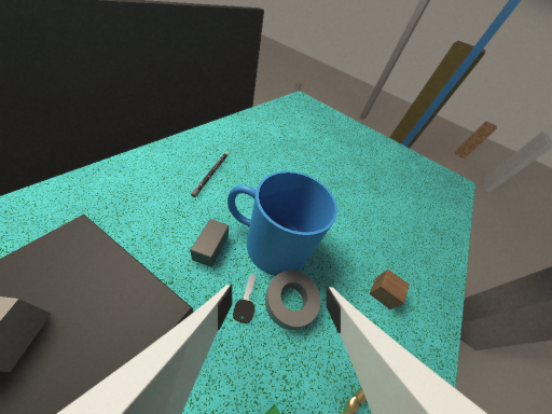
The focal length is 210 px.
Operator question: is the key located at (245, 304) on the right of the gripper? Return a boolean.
false
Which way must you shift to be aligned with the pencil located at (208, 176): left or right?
left
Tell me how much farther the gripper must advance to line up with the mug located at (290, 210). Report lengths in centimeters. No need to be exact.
approximately 17 centimeters
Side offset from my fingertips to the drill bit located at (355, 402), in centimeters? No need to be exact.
right: 7 centimeters
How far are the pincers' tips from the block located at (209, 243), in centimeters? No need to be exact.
approximately 14 centimeters
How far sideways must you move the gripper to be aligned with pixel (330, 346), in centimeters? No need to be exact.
right: 6 centimeters
